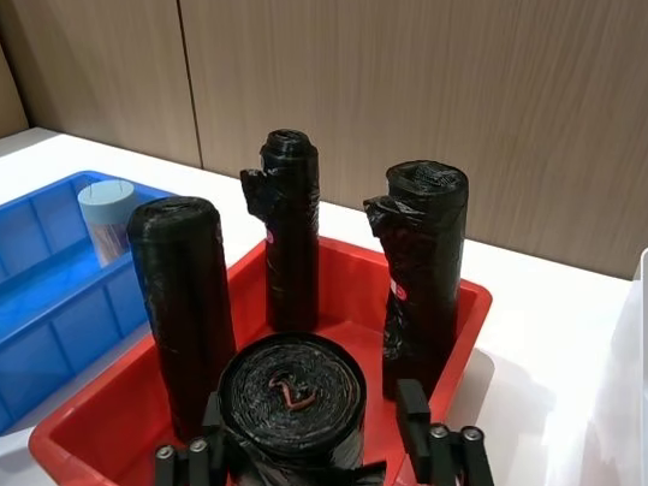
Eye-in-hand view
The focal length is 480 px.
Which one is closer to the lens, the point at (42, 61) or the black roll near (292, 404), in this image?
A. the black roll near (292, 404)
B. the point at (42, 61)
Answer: A
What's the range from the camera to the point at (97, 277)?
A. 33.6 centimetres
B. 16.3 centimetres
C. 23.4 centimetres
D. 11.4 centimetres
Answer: A
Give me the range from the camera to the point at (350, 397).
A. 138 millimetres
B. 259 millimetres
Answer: A
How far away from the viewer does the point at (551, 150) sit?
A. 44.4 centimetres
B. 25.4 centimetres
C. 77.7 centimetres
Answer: A
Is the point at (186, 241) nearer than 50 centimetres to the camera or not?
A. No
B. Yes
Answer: B
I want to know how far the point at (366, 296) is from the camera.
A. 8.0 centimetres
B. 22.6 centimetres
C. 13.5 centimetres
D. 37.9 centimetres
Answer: D
